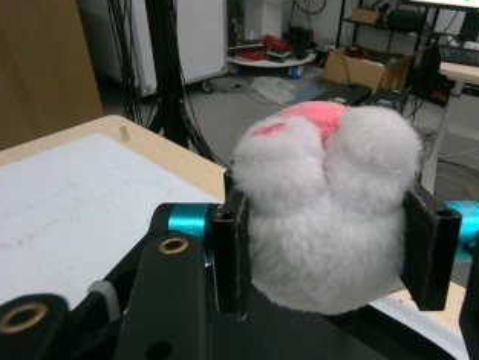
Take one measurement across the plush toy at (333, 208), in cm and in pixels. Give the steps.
Actual size ≈ 4.3 cm
Opposite edges: (244, 198), (404, 216)
Size in pixels = √((404 - 244)² + (216 - 198)²) = 161 px
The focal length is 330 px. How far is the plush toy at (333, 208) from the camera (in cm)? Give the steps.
Distance = focal length · actual size / size in pixels = 330 · 4.3 / 161 = 8.8 cm
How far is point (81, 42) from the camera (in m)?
1.721
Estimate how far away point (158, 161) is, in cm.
59.4
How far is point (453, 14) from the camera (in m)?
2.475
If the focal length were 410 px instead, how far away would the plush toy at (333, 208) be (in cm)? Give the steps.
Distance = focal length · actual size / size in pixels = 410 · 4.3 / 161 = 11.0 cm
